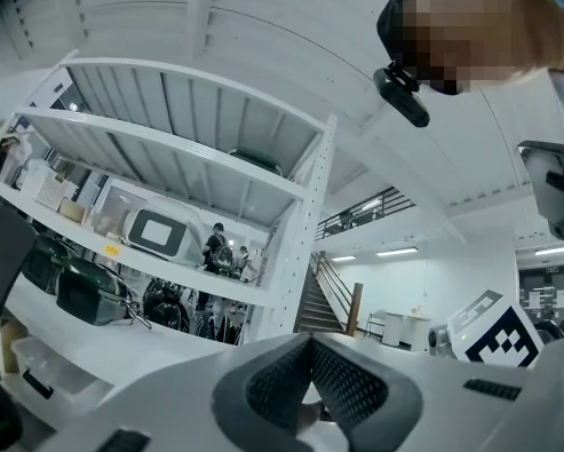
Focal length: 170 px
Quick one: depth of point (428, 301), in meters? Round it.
That's 2.60 meters.
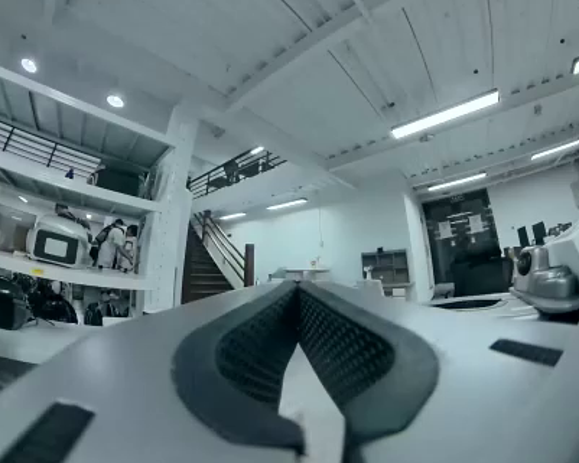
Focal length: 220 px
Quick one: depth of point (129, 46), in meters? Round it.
That's 1.23 meters.
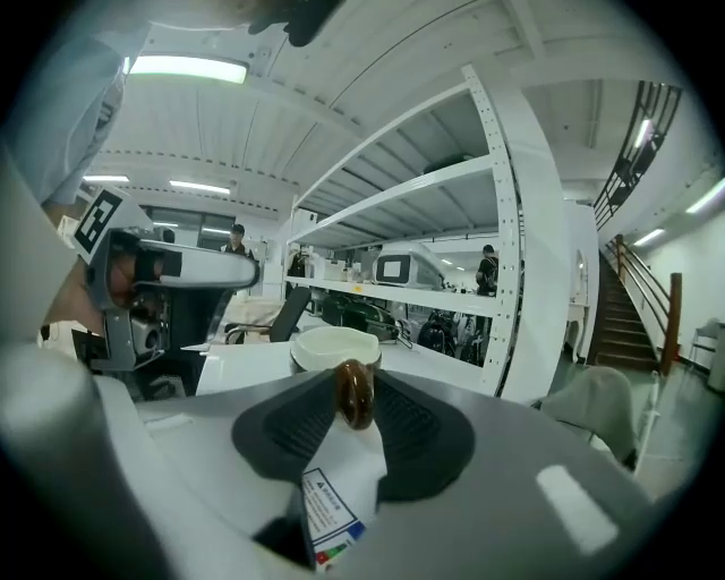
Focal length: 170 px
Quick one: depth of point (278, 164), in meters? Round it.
That's 2.36 meters.
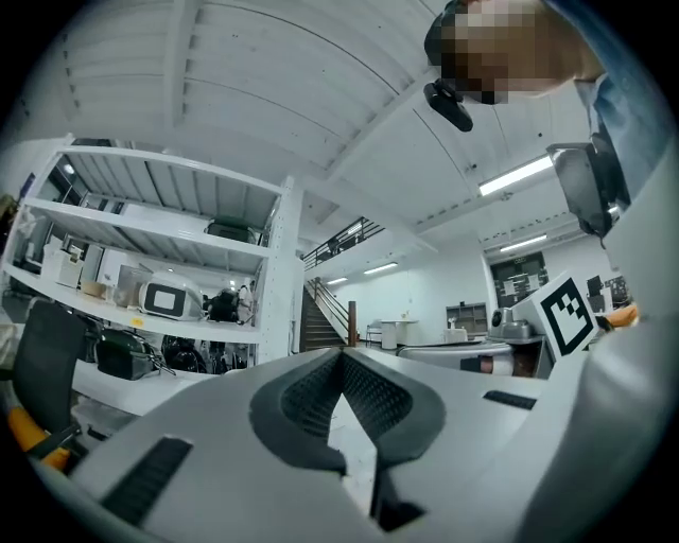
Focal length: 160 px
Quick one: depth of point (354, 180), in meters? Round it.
That's 2.00 meters.
